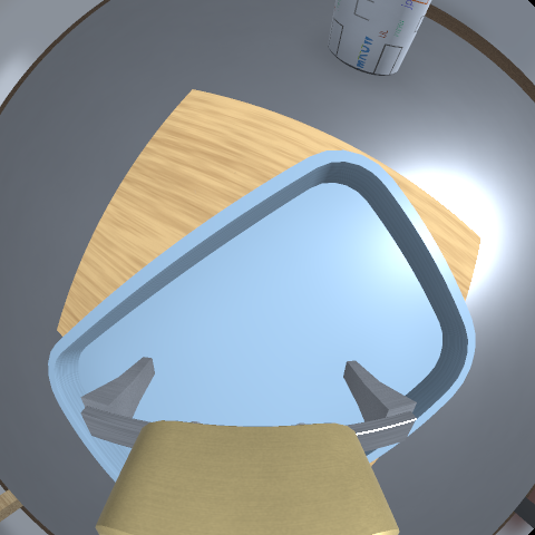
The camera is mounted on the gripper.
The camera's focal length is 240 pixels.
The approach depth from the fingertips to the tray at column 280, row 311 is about 1.8 cm.
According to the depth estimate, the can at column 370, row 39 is 10.9 cm from the camera.
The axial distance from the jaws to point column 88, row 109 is 8.8 cm.
